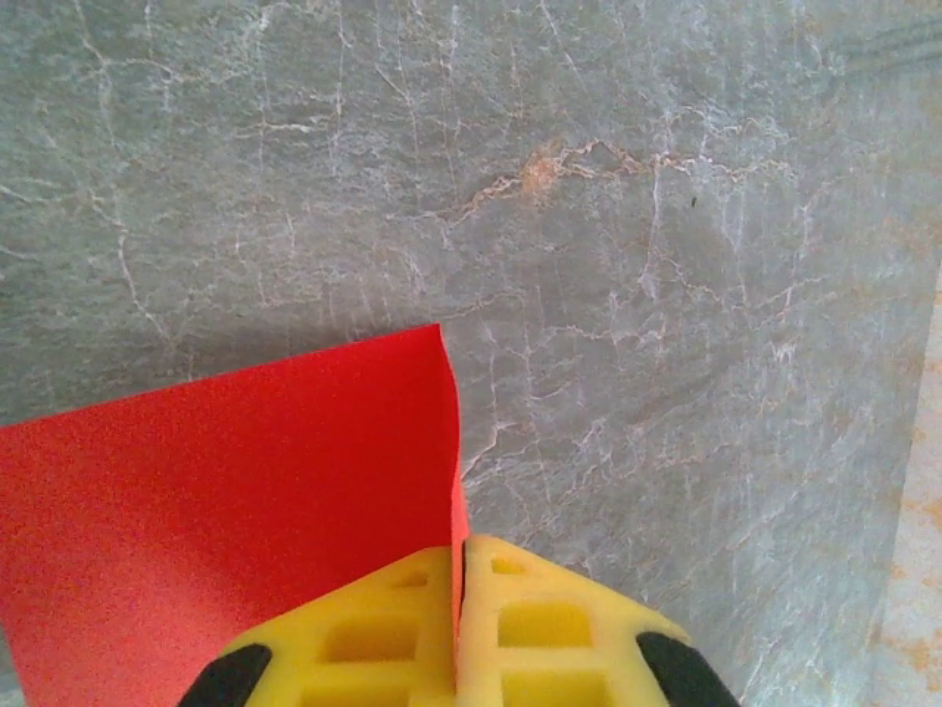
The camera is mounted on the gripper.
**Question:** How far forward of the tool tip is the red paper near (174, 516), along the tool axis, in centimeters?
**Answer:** Only counting the approach direction, the red paper near (174, 516) is forward of the fingertip plane by 1.1 cm.

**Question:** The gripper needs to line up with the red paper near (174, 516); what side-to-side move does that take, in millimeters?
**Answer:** Measured sideways from the fingers, the position of the red paper near (174, 516) is 54 mm left.

